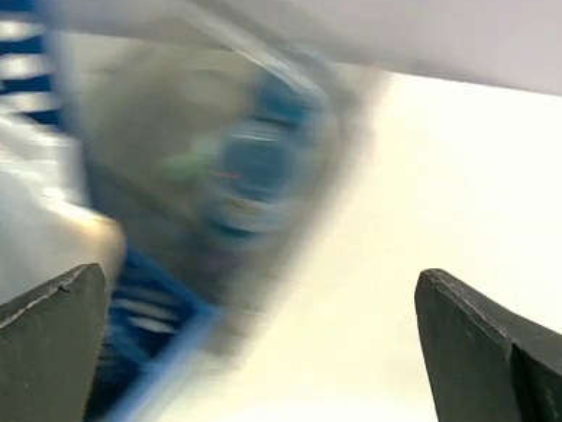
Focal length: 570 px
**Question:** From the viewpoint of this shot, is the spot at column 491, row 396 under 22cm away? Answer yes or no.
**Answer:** yes

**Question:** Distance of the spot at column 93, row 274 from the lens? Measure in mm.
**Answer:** It's about 143mm away.

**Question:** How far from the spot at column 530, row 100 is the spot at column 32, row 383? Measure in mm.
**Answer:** My estimate is 813mm.

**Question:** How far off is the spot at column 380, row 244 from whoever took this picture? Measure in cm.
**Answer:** 59.2cm, roughly.

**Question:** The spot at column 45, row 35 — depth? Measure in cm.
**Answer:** The depth is 26.6cm.

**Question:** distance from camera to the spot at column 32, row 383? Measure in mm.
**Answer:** Somewhere near 108mm.

